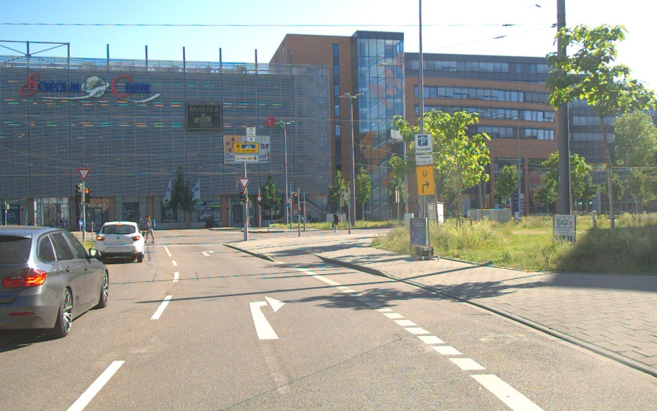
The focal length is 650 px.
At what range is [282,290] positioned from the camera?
1379 centimetres

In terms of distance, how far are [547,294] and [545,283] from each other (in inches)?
60.2

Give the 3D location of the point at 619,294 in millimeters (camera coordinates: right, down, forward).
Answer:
(4895, 1430, 10876)

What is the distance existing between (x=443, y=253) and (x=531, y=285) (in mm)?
8377

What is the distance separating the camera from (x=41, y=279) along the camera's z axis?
755 cm

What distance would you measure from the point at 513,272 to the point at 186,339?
9.65 m

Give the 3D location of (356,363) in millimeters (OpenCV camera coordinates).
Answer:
(300, 1598, 6873)

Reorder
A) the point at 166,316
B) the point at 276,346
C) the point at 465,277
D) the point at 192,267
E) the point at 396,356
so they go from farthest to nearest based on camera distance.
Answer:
the point at 192,267, the point at 465,277, the point at 166,316, the point at 276,346, the point at 396,356

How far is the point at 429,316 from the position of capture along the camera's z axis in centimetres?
998

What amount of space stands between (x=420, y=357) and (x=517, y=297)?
5.03 metres

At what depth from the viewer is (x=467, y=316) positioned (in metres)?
9.89

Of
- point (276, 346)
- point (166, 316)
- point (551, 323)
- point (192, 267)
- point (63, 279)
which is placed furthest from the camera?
point (192, 267)

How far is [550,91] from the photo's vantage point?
16760mm

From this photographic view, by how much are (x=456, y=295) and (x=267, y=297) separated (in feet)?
11.9

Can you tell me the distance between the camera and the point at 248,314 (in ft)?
34.0

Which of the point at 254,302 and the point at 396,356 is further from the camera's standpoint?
the point at 254,302

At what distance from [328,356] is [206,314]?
3.72 m

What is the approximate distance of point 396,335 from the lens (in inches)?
330

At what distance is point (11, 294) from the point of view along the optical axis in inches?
281

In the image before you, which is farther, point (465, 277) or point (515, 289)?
point (465, 277)

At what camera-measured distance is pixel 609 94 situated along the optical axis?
17.1m

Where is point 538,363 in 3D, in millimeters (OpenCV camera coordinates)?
(2171, 1552, 6677)

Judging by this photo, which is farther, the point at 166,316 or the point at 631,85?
the point at 631,85
